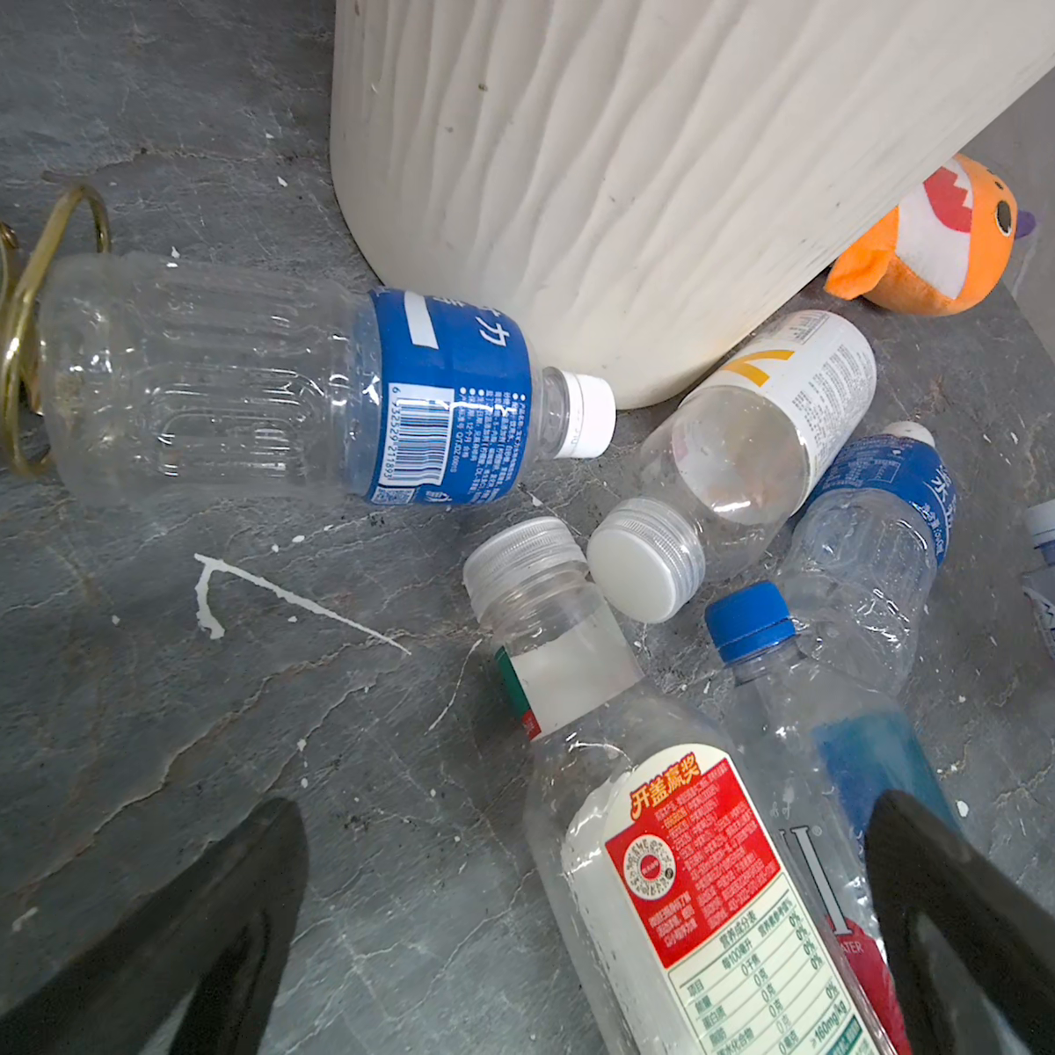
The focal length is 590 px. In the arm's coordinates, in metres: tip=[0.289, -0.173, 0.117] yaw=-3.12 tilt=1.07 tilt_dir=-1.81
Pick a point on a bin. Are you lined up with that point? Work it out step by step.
Bin: pixel (660, 165)
Spot straight below the gripper: (430, 863)
Error right in the image ≈ 0.015 m
Error up in the image ≈ 0.157 m
Image right, in the arm's axes = (cos(yaw), sin(yaw)) = (cos(-3.12), sin(-3.12)) = (-1.000, -0.022)
Image up, in the arm's axes = (-sin(yaw), cos(yaw)) = (0.022, -1.000)
Move = error right * image right + error up * image up = 0.015 * (-1.000, -0.022) + 0.157 * (0.022, -1.000) = (-0.012, -0.157) m
Target = tip + move = (0.289, -0.173) + (-0.012, -0.157) = (0.277, -0.330) m
Length of the move = sqrt((-0.012)^2 + (-0.157)^2) = 0.157 m
Lined up (within 0.02 m)? 0.157 >= 0.02, so no
